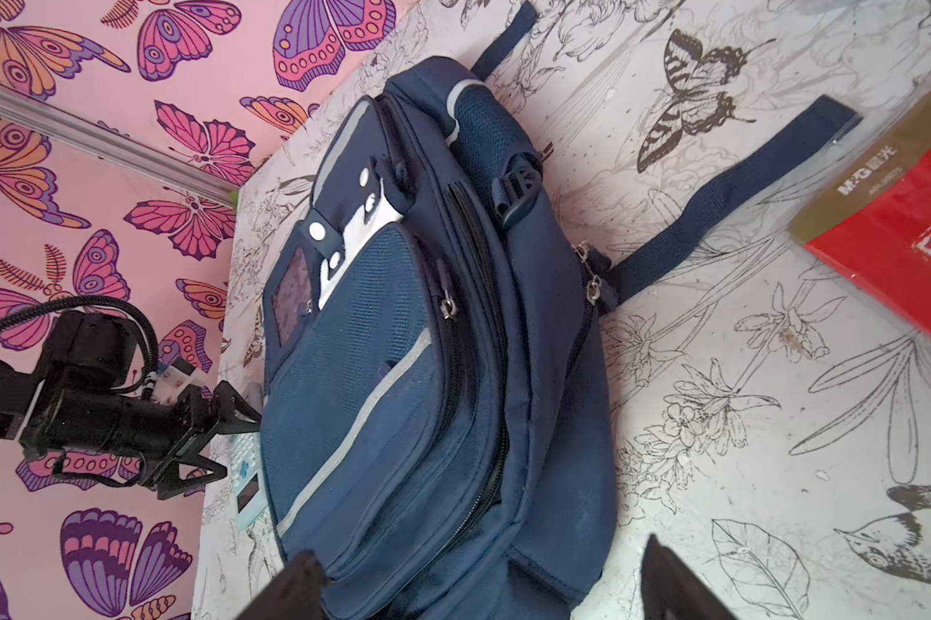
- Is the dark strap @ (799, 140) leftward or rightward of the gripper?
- Right, as far as I can tell.
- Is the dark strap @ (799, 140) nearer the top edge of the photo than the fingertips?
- Yes.
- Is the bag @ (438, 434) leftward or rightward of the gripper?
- Left, as far as I can tell.
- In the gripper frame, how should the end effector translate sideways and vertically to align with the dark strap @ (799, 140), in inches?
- It's 7 in right and 3 in up in the gripper's frame.
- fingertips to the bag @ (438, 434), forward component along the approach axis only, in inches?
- Approximately 4 in.
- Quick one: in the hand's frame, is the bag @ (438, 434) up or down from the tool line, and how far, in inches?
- For the arm to point straight at the bag @ (438, 434), its up/down shift in the gripper's frame is 2 in down.
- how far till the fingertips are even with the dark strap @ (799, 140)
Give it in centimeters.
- 18 cm ahead.
